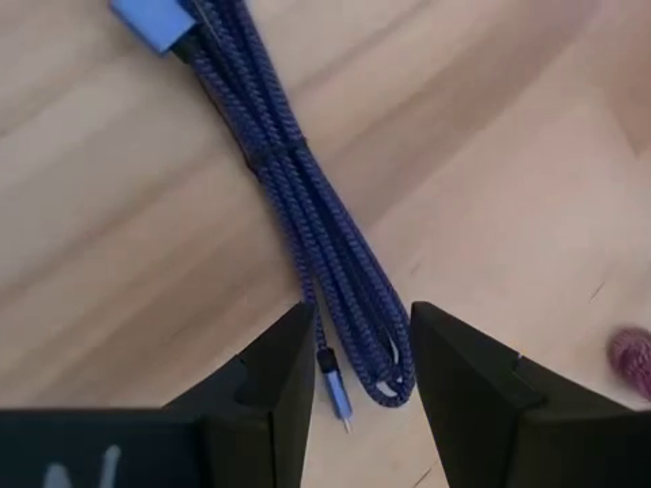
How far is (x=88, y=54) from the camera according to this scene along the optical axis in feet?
0.389

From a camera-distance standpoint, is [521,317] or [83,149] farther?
[521,317]

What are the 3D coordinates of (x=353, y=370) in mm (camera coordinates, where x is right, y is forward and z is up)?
(9, 145, -42)

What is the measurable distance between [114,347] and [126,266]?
0.023 meters

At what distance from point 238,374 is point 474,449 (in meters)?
0.041

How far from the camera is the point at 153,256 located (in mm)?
127

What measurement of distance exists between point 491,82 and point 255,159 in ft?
0.342

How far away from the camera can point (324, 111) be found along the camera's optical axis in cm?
14.6

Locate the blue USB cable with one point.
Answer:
[301,204]

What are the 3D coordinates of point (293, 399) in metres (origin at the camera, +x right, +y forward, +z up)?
(-0.005, 0.073, -0.026)

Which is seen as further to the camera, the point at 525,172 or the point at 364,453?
the point at 525,172

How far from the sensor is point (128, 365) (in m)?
0.125

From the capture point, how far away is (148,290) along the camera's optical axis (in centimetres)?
12.7

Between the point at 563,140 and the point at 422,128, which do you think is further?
the point at 563,140

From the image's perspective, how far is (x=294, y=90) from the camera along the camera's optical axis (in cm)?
14.2

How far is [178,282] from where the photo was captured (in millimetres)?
130

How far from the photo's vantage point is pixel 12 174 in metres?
0.113
